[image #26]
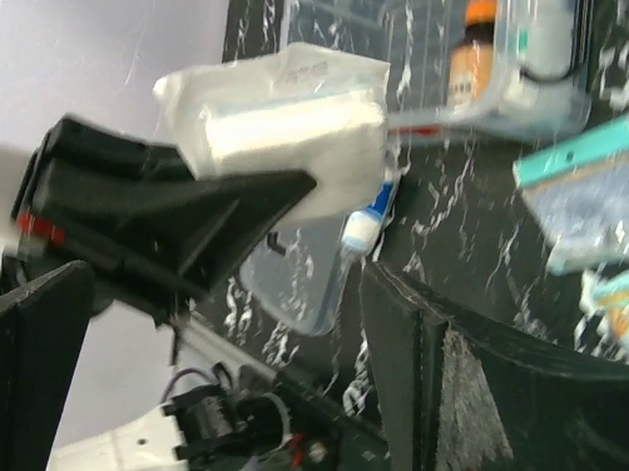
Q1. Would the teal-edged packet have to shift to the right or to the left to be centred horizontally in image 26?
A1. left

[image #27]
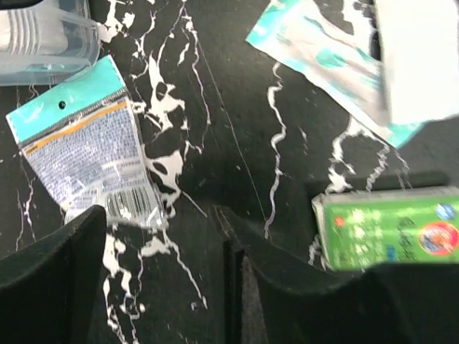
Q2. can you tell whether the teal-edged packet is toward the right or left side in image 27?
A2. left

